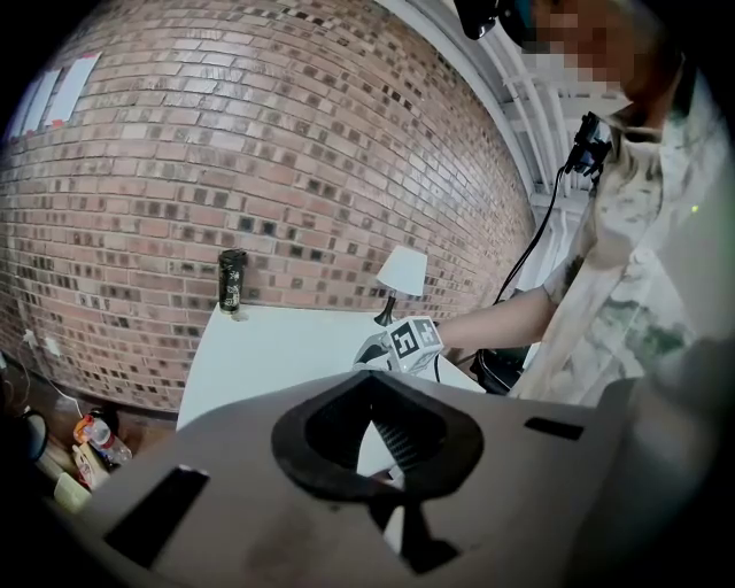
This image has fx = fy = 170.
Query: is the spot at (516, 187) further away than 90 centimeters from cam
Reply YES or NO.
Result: YES.
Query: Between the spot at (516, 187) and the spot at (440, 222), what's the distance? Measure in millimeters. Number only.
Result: 1410
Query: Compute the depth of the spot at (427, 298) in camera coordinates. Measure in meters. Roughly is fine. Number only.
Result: 1.12
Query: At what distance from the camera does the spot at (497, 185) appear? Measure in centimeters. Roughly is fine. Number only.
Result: 112
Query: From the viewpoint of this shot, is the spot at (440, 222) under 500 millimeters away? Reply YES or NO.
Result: NO.
